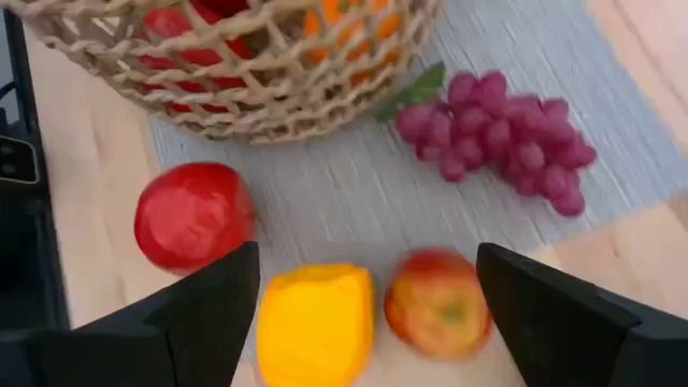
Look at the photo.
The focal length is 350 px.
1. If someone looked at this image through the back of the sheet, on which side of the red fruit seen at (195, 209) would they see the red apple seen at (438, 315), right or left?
left
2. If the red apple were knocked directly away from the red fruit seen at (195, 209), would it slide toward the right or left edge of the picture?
right
